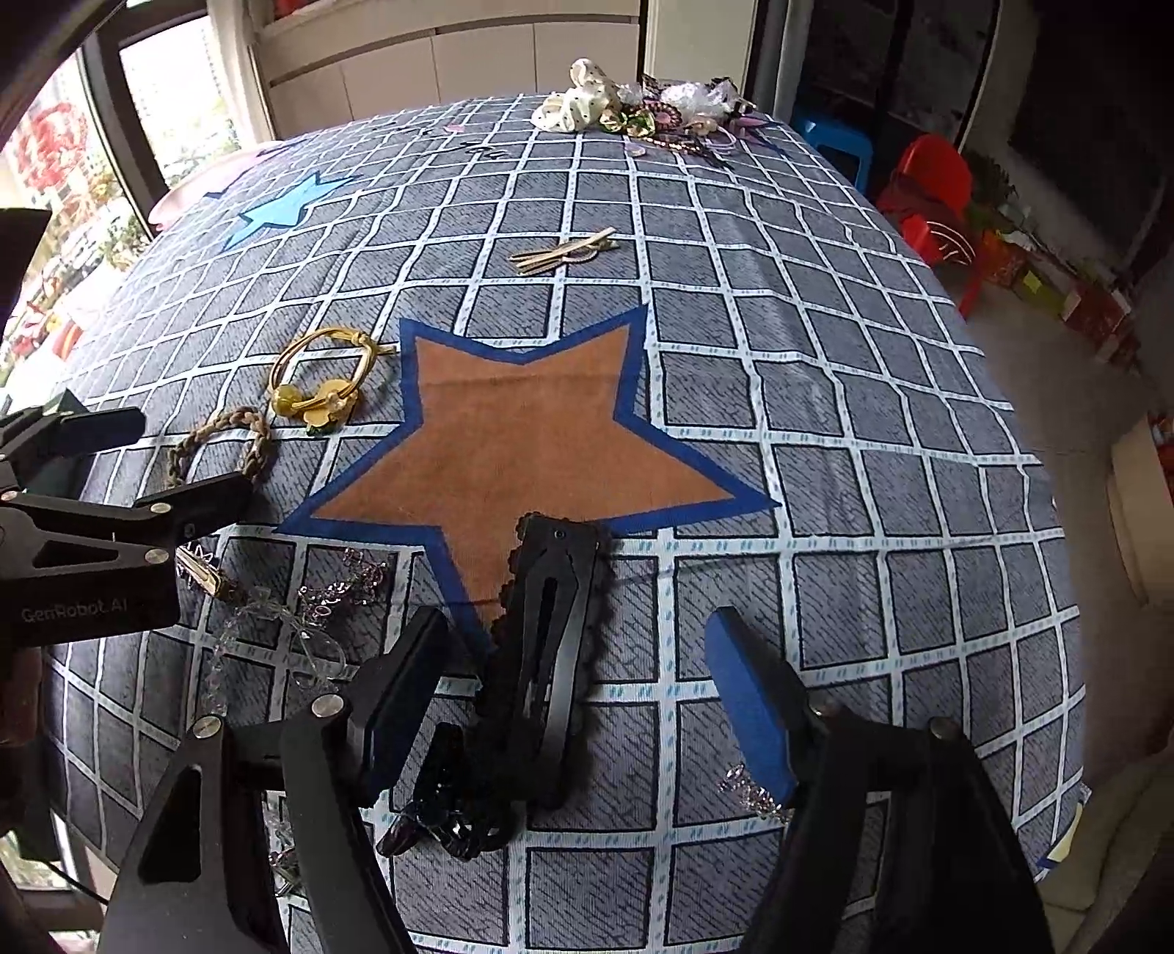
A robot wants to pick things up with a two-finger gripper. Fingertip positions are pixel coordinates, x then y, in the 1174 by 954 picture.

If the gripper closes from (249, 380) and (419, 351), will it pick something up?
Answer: Yes

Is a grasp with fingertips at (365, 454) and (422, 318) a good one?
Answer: No

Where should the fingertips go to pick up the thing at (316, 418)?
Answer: [[256, 429], [394, 329]]

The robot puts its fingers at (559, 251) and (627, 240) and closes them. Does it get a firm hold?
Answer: No

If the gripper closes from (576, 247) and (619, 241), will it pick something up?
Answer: No

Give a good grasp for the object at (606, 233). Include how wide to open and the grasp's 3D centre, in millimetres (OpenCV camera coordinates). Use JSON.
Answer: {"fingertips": [[582, 229], [607, 263]], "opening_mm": 36, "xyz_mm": [10, -126, 198]}

